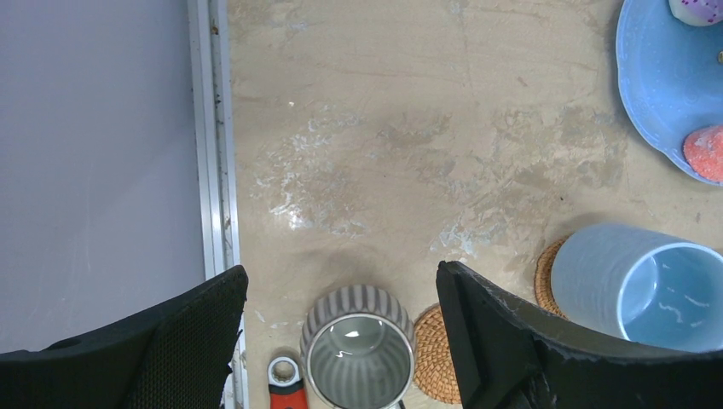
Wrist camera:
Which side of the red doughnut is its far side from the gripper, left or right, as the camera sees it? right
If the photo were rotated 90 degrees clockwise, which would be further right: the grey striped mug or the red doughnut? the red doughnut
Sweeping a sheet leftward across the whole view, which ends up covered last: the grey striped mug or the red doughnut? the grey striped mug
